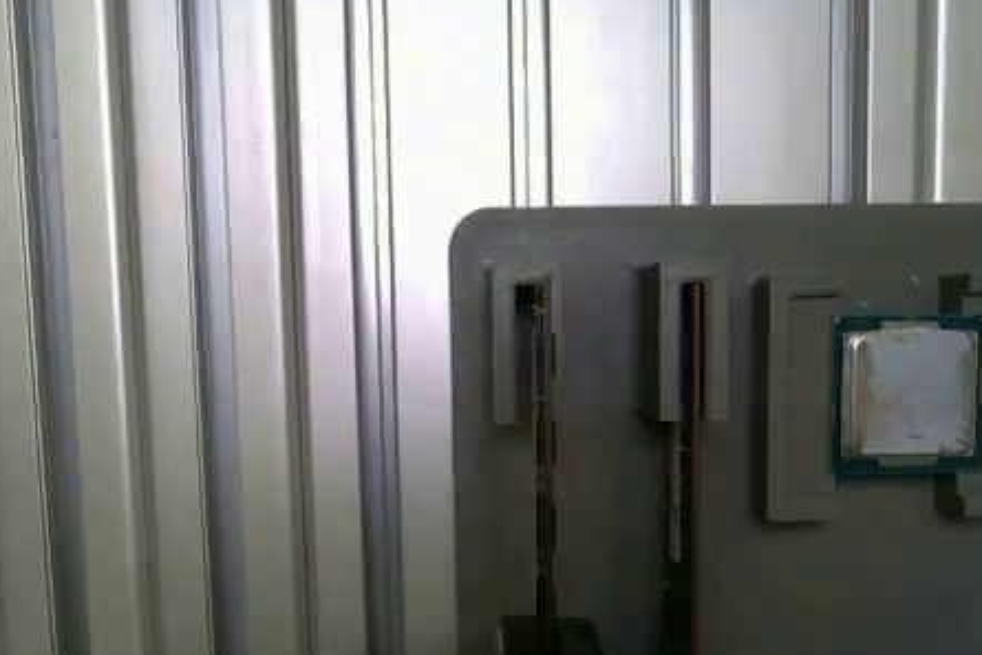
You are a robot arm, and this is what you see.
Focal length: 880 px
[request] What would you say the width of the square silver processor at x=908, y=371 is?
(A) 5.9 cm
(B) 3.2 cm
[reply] B
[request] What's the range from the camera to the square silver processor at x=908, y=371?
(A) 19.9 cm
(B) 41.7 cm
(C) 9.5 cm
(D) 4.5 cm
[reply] A
